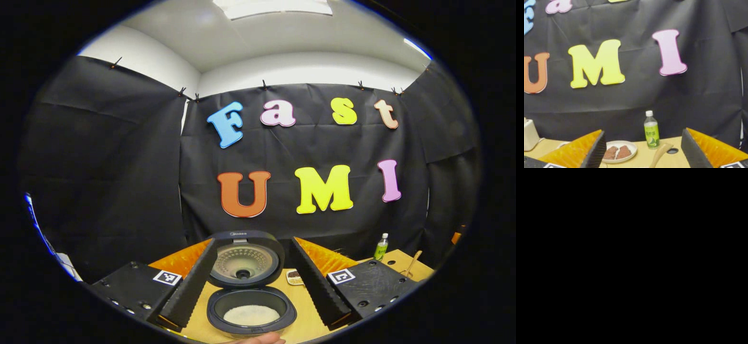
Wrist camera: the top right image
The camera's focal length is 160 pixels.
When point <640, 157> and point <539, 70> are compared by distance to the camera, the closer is point <640, 157>.
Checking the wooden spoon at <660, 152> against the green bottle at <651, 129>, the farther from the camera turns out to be the green bottle.
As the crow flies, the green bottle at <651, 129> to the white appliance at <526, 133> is 66.1cm.
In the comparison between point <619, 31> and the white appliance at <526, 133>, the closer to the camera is the white appliance at <526, 133>.
